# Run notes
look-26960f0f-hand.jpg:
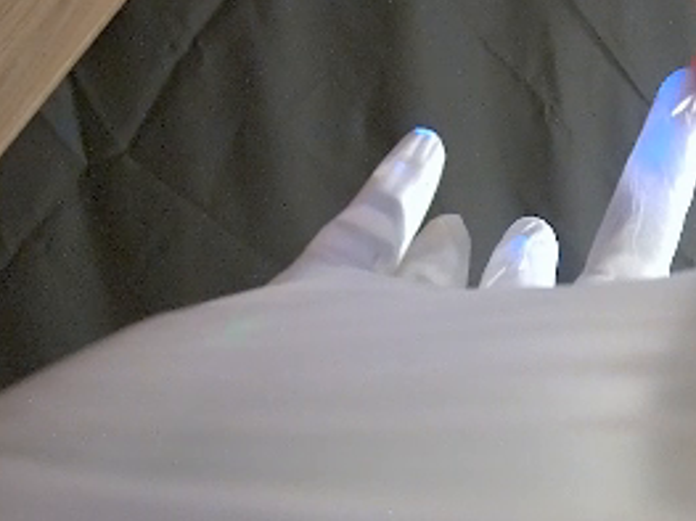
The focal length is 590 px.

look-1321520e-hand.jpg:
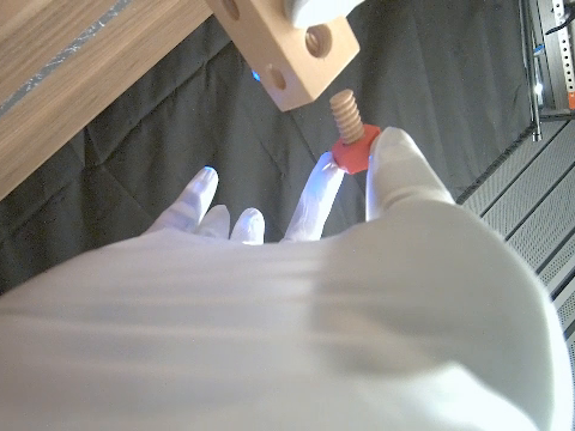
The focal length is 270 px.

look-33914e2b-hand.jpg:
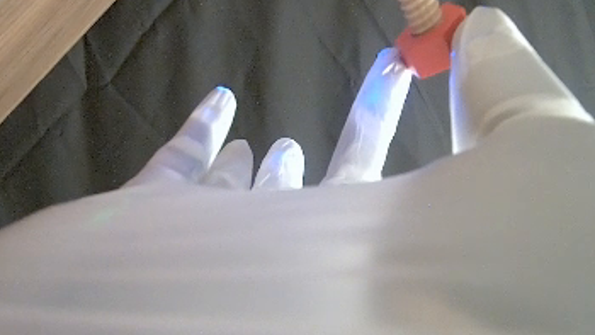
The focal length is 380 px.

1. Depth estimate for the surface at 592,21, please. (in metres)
Around 0.779 m
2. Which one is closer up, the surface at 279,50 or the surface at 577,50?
The surface at 279,50
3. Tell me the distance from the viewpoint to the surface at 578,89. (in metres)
Around 0.809 m
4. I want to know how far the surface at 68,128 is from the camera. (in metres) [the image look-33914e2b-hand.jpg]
Around 0.555 m
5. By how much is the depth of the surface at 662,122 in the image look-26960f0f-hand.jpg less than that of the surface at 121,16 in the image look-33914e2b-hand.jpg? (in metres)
0.417 m
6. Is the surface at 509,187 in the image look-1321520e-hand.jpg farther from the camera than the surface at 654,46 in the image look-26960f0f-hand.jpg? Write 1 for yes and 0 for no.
1
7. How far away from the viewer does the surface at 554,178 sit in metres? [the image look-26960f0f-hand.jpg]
Around 0.605 m
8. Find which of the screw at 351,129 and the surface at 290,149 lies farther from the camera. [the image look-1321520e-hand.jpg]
The surface at 290,149
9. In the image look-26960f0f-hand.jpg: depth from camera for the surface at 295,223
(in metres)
Around 0.602 m
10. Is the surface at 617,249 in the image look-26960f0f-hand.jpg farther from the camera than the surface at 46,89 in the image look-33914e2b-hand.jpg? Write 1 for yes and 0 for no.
0
